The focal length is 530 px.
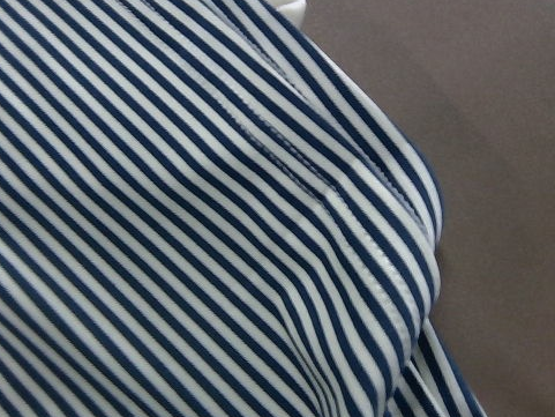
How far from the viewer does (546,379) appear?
16.7 centimetres

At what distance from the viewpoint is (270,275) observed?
0.570ft

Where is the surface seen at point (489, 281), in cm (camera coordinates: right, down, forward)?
(7.0, 2.4, 17.4)

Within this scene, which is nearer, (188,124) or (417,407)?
(417,407)

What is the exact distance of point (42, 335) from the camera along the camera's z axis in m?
0.174

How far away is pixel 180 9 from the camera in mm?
193

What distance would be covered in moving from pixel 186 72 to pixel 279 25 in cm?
3.7

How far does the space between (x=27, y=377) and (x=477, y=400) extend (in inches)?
5.59

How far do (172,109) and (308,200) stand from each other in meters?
0.058

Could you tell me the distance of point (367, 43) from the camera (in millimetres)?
196

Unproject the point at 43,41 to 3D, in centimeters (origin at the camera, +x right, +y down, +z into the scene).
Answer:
(-8.6, -6.1, 19.7)

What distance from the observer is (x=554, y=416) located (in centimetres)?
16.4

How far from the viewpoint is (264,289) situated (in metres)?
0.173

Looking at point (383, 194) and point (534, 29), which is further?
point (534, 29)

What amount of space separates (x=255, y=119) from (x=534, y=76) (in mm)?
102

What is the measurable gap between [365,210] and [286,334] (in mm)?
46

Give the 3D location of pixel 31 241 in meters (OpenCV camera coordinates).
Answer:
(-0.082, 0.011, 0.182)

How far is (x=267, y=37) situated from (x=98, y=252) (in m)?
0.093

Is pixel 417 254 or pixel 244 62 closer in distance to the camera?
pixel 417 254

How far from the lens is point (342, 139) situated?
0.175 m

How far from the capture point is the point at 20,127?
190 mm
